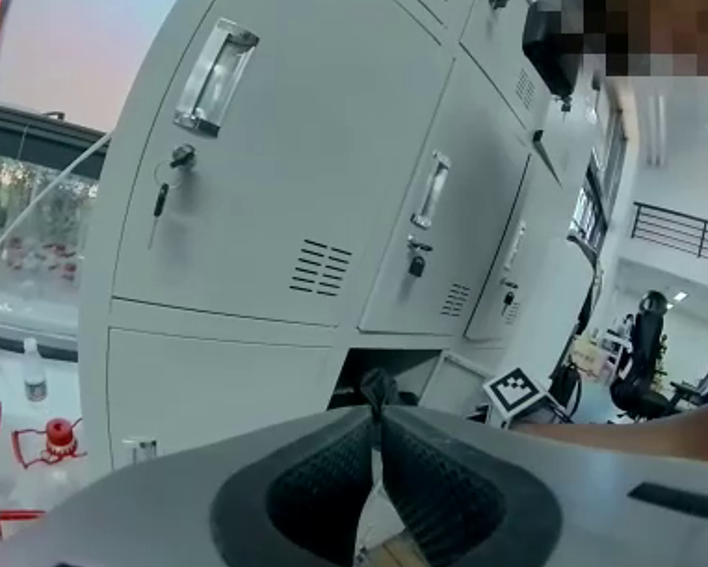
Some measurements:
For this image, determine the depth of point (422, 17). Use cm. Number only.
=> 28.7
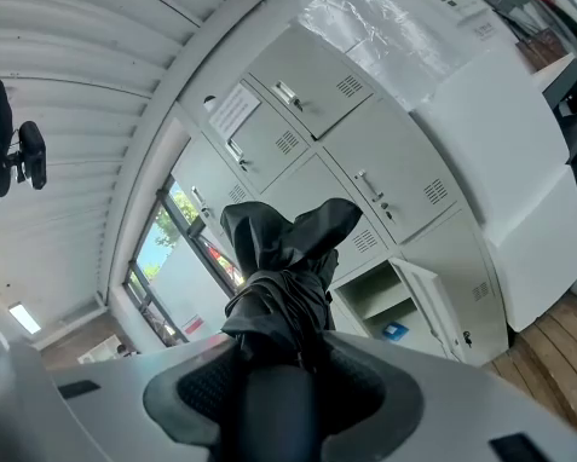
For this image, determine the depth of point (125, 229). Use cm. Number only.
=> 195.7
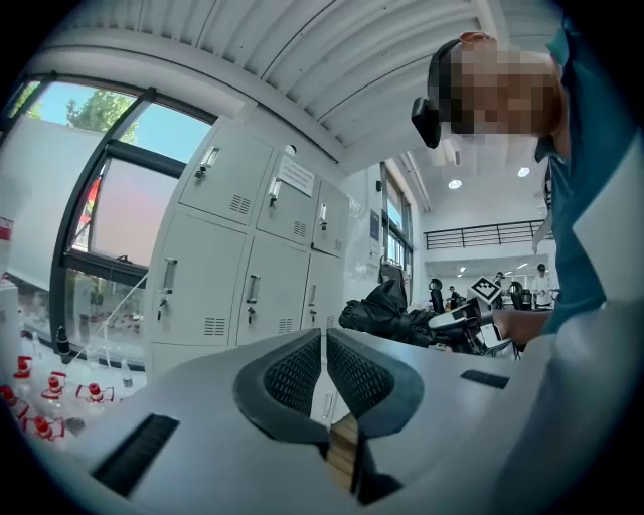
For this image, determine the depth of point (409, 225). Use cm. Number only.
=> 521.2
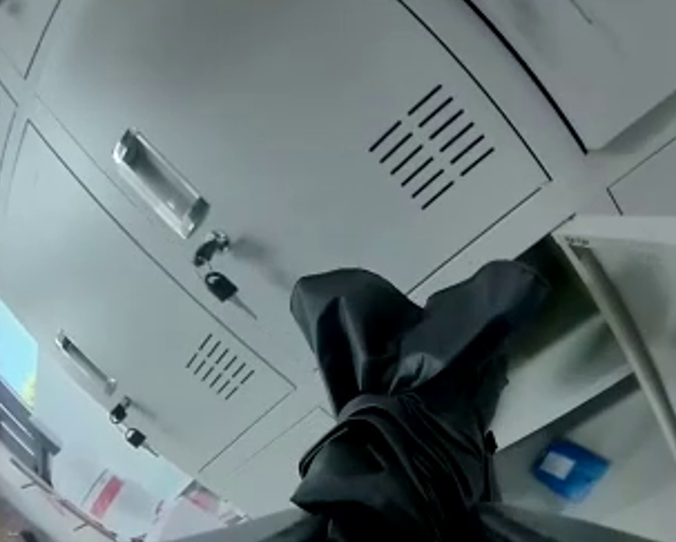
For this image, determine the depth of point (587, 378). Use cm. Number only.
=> 34.3
